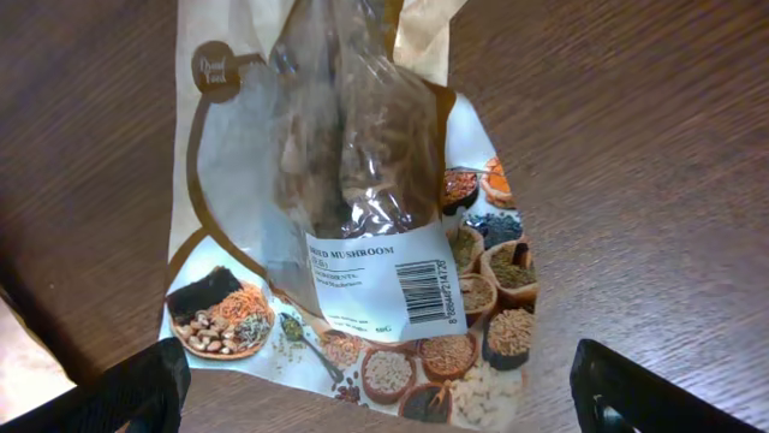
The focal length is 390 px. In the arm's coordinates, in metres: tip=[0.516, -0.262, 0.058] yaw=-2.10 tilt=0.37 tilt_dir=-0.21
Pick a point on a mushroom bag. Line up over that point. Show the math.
Mushroom bag: at (359, 241)
Spot straight below the gripper: (392, 319)
Gap right in the image ≈ -0.008 m
Gap up in the image ≈ 0.026 m
Image right, in the arm's axes = (cos(yaw), sin(yaw)) = (cos(-2.10), sin(-2.10)) = (-0.505, -0.863)
Image up, in the arm's axes = (-sin(yaw), cos(yaw)) = (0.863, -0.505)
Move = gap right × image right + gap up × image up = -0.008 × (-0.505, -0.863) + 0.026 × (0.863, -0.505) = (0.026, -0.006) m
Target = tip + move = (0.516, -0.262) + (0.026, -0.006) = (0.542, -0.268) m
Distance to move = √(0.026² + (-0.006)²) = 0.027 m
Lined up before the move (within 0.02 m)? 0.027 ≥ 0.02, so no
